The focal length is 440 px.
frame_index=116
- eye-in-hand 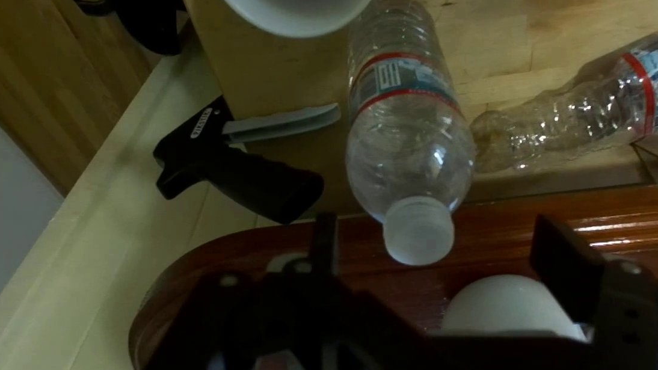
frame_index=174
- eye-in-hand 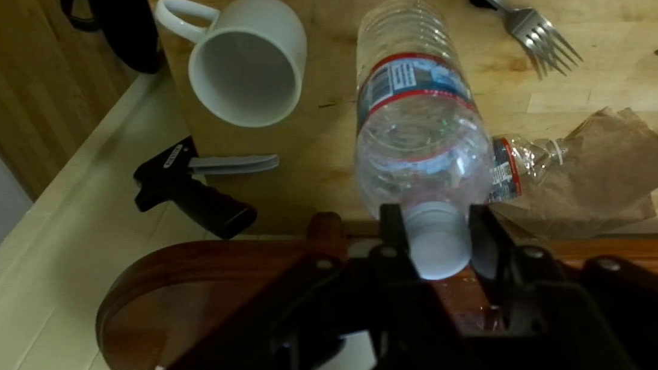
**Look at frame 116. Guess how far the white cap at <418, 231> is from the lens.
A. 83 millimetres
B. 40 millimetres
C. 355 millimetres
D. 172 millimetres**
D. 172 millimetres

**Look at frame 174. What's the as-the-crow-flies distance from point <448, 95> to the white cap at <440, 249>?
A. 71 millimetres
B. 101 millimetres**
A. 71 millimetres

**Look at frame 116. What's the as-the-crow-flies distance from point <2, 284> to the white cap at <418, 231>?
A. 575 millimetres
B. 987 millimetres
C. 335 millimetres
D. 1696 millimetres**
D. 1696 millimetres

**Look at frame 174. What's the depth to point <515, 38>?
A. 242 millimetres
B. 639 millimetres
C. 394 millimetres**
C. 394 millimetres

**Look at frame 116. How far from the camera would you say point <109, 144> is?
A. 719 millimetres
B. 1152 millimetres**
A. 719 millimetres

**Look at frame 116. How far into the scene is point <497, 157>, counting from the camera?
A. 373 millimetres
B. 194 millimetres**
A. 373 millimetres

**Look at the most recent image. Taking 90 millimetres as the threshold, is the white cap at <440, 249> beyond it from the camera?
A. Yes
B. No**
A. Yes

